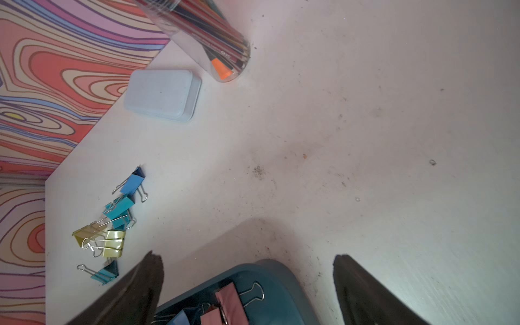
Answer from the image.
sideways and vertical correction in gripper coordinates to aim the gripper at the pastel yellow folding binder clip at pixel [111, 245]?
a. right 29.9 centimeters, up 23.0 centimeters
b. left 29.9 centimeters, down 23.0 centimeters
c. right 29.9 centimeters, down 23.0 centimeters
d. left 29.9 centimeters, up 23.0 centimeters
b. left 29.9 centimeters, down 23.0 centimeters
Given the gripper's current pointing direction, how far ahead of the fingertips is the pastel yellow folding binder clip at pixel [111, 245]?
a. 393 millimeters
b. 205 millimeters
b. 205 millimeters
